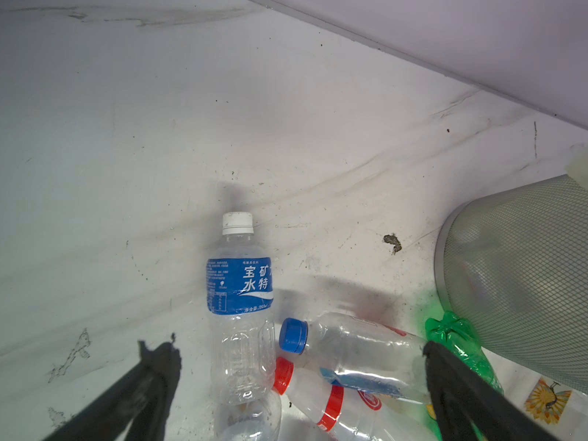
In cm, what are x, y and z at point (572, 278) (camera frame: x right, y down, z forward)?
(25.3, 4.9, 21.4)

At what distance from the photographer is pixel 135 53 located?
281 mm

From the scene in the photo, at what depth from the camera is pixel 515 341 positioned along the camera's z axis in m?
0.270

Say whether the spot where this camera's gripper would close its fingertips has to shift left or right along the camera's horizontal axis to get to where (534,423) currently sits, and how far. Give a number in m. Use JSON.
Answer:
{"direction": "right", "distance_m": 0.055}

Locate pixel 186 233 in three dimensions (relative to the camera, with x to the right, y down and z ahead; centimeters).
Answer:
(-11.6, 1.3, 27.6)

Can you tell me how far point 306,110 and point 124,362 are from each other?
0.332 m

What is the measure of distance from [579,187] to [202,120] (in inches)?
15.39

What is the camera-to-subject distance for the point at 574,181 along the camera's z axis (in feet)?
0.750

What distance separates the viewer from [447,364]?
0.081 meters

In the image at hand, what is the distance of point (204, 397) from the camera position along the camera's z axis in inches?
10.50

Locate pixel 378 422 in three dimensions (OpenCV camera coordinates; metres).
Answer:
(0.089, 0.199, 0.259)

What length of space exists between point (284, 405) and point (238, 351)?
111mm

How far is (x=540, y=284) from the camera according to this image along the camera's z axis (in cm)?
23.9

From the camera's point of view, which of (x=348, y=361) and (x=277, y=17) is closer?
(x=348, y=361)

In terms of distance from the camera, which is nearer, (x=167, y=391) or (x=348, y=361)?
(x=167, y=391)

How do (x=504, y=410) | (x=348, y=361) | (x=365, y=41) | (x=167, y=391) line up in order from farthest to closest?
(x=365, y=41) → (x=348, y=361) → (x=167, y=391) → (x=504, y=410)

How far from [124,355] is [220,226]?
0.485 ft

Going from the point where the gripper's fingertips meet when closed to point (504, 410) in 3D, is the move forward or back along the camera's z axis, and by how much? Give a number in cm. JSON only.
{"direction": "back", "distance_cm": 3.4}

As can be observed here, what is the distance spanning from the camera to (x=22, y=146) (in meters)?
0.248

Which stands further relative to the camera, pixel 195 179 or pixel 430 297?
pixel 430 297

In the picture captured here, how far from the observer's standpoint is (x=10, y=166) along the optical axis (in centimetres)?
24.5

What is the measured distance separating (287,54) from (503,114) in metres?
0.401

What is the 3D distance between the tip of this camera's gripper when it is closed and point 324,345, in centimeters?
19.8

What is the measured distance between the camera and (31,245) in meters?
0.243

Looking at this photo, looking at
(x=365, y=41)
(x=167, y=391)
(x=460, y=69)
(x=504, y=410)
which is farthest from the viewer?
(x=460, y=69)

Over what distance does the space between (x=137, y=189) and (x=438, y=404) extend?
29.7 cm

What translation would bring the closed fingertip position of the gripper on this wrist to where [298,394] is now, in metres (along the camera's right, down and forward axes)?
(0.001, 0.118, 0.161)
